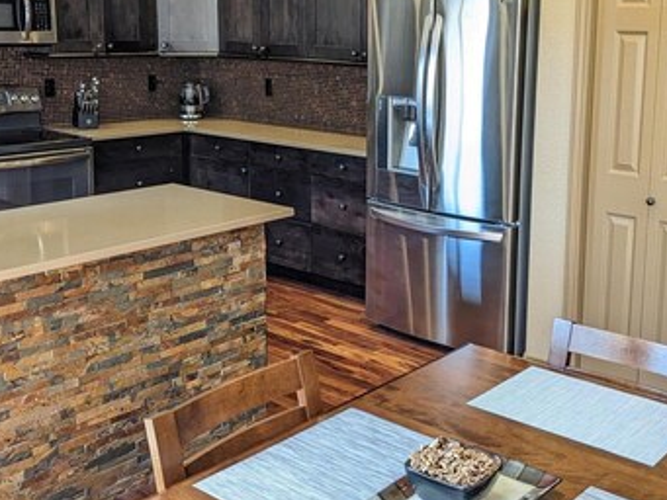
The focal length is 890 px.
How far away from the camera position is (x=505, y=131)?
3834mm

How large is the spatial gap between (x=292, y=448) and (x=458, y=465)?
0.37m

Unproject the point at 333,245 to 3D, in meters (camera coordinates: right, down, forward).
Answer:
(0.00, -0.03, 5.19)

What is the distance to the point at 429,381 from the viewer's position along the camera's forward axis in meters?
2.00

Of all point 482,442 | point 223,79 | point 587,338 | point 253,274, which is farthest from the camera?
point 223,79

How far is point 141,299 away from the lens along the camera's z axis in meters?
2.95

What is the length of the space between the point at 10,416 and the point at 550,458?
5.61 feet

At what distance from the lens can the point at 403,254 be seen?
4.38 meters

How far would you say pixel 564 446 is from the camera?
1667mm

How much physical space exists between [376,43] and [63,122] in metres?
2.50

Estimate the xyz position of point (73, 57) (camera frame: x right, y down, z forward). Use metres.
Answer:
(-1.65, -1.23, 5.76)

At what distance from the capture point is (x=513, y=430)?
68.7 inches

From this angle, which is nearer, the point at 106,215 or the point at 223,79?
the point at 106,215

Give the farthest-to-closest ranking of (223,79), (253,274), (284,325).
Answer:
(223,79) → (284,325) → (253,274)

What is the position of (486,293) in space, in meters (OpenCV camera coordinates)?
(0.71, 0.20, 4.08)

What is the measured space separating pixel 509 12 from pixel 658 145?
85 cm

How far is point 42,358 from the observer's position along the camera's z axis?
273cm

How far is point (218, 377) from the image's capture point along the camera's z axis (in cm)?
325

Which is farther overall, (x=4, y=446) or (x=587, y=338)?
(x=4, y=446)

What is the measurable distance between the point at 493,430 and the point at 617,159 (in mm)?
2173

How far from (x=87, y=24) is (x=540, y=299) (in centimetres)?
331

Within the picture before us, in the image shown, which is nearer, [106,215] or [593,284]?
[106,215]

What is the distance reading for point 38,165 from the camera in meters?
5.04
